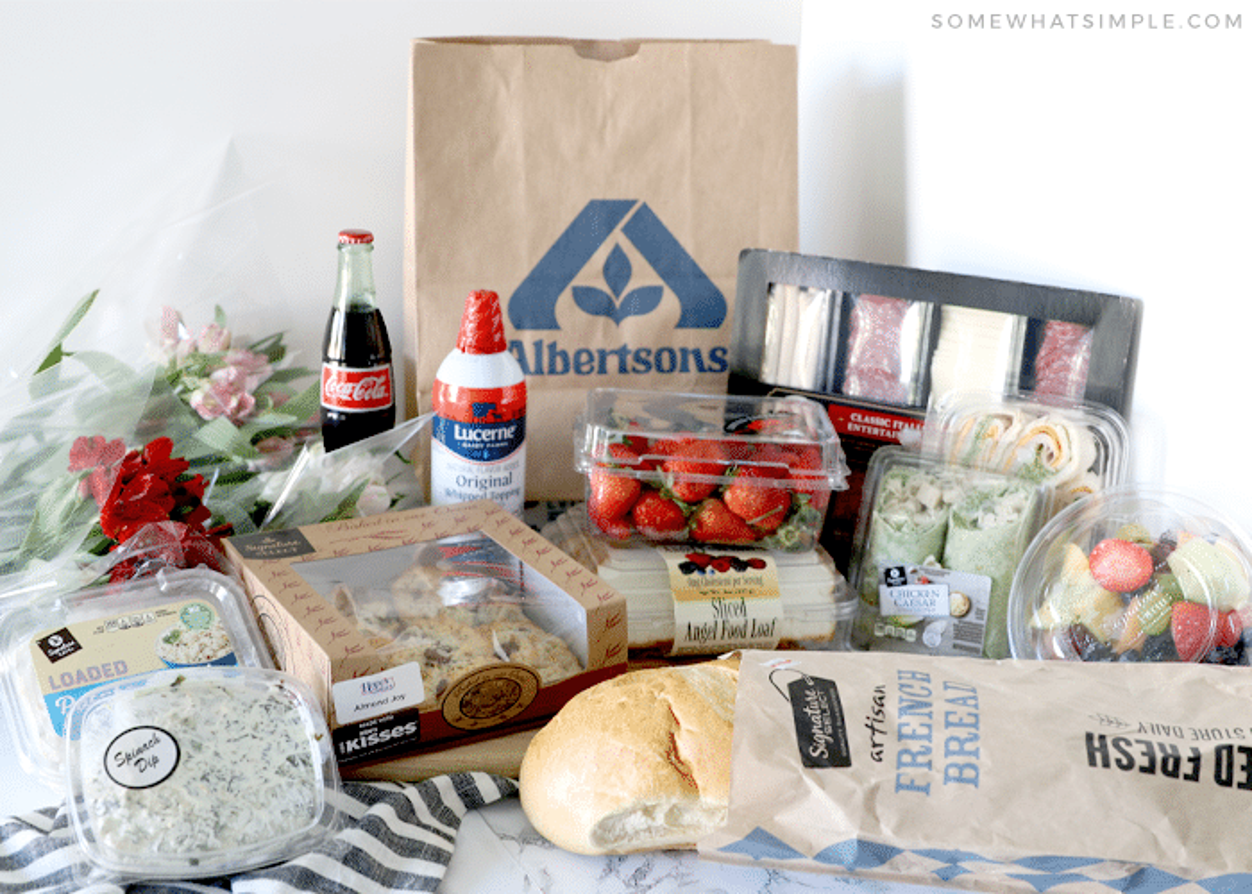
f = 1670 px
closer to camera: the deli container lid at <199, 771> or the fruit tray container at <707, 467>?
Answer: The deli container lid is the nearer one.
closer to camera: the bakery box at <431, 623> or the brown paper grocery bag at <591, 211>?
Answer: The bakery box is the nearer one.
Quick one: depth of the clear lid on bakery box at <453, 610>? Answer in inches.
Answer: Roughly 41.3 inches from the viewpoint.
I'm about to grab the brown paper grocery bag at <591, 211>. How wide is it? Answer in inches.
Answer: I'd estimate 12.4 inches.
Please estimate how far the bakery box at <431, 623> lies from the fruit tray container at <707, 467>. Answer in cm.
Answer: The distance is about 22.4 centimetres.
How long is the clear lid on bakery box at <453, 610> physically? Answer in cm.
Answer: Somewhere around 18.9 centimetres.
